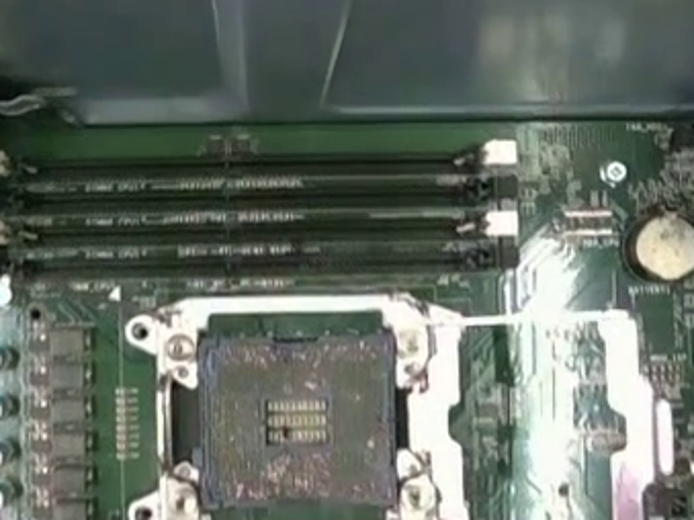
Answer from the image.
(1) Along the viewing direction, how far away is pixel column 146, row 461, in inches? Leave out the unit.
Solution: 9.4
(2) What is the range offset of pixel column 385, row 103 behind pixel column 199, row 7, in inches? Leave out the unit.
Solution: 3.0
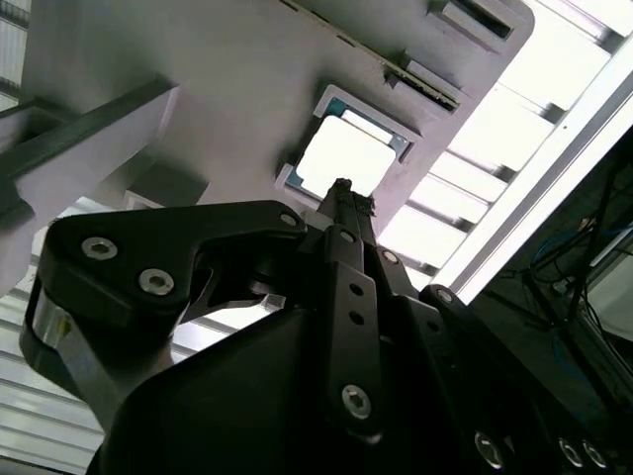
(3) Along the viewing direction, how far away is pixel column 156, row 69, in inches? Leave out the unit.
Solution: 8.0
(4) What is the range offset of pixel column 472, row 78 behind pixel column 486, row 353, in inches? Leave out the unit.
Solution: 3.9
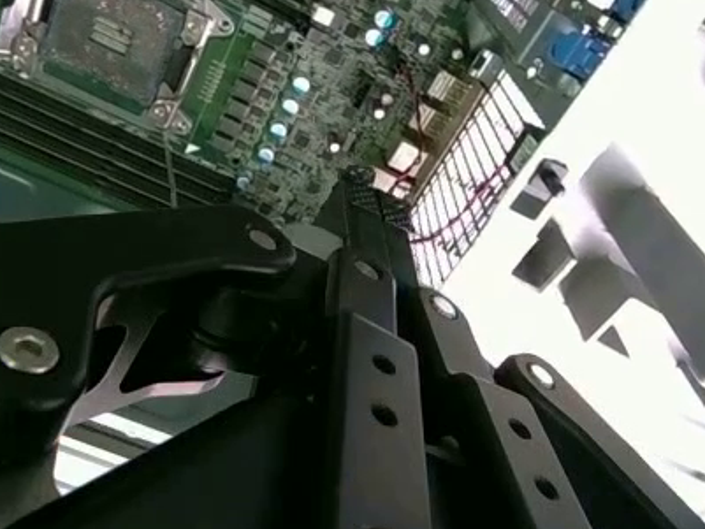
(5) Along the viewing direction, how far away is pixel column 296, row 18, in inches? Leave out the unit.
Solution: 12.8
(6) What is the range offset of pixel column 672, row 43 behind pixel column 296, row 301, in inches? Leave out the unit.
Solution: 3.1
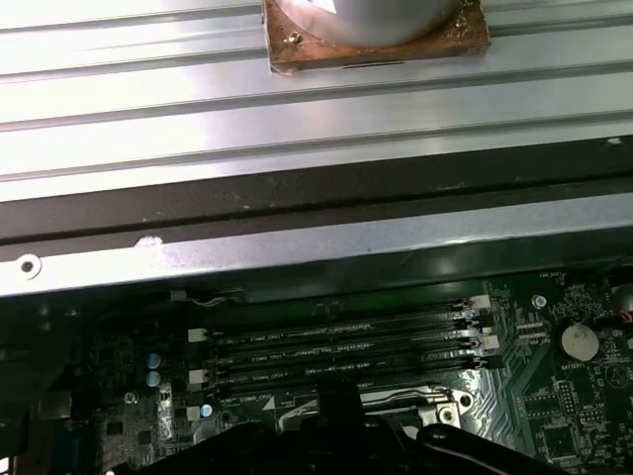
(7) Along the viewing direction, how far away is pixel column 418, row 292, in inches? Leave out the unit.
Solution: 8.6
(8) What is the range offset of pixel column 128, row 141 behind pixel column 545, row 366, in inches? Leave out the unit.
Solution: 2.1
